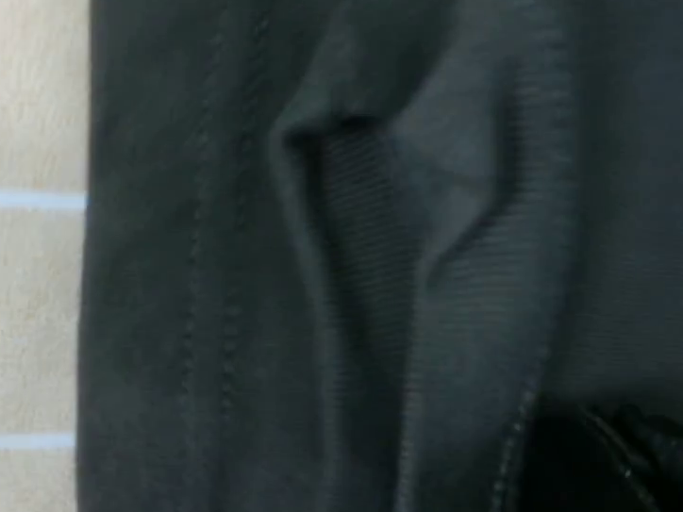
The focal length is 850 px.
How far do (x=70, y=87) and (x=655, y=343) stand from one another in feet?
0.309

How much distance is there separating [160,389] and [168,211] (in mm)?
26

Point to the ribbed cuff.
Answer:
[413,231]

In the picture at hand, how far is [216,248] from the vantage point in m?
0.122

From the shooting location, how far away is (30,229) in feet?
0.437

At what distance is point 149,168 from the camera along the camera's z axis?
12.1cm

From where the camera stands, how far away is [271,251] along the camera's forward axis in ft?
0.403

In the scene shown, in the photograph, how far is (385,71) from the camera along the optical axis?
4.65 inches

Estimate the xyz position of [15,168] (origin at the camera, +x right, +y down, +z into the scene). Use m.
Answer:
(-0.051, -0.014, 0.130)

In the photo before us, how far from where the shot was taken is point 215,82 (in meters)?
0.118

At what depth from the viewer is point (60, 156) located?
132 mm

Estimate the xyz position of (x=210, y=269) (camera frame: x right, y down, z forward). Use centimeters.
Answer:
(-1.9, 0.2, 12.2)

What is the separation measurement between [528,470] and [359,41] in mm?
60

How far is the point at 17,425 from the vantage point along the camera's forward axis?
0.140m

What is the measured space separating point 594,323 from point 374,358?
0.031 meters
